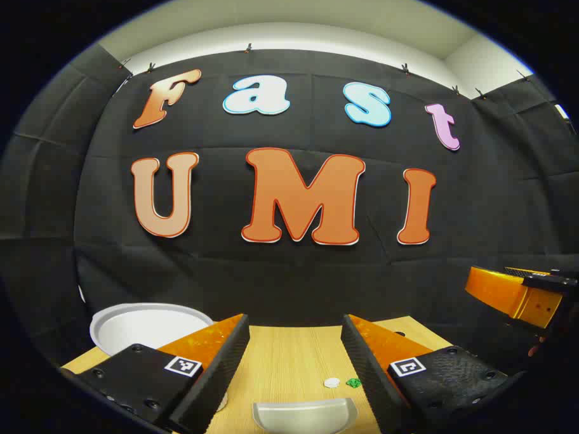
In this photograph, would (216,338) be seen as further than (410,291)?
No

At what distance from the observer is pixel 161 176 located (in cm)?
53.6

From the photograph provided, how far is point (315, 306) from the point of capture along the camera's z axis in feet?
1.861

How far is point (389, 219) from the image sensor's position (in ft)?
1.863

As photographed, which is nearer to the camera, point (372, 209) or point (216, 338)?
point (216, 338)

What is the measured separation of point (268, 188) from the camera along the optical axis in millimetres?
538

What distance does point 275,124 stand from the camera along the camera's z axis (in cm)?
54.8

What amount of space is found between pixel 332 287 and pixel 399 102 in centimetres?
80.1

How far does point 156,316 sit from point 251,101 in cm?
71.6

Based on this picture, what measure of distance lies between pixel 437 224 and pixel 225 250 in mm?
711

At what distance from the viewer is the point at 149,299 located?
1.776ft

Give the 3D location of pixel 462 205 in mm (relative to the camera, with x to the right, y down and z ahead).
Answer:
(681, -62, 585)

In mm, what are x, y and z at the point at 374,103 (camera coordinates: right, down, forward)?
(295, -456, 563)

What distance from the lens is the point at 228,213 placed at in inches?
21.49

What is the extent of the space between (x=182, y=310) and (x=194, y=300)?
0.752ft

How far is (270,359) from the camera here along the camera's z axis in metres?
0.413
